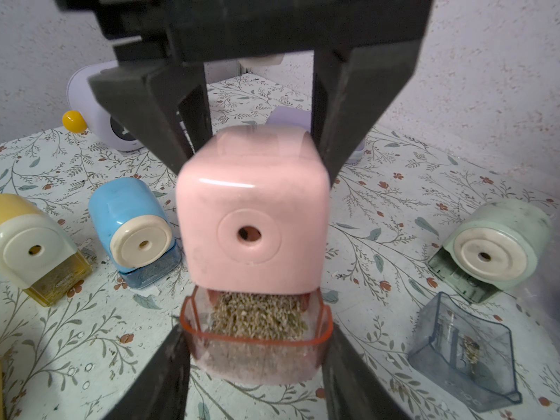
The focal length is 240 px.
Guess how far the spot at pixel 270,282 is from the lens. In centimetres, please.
8
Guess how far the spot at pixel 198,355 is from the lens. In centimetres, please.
8
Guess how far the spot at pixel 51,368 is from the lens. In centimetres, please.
17
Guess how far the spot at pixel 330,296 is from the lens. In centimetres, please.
25
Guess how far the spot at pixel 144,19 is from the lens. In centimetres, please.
7
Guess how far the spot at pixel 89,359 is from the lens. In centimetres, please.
18
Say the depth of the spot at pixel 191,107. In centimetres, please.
11
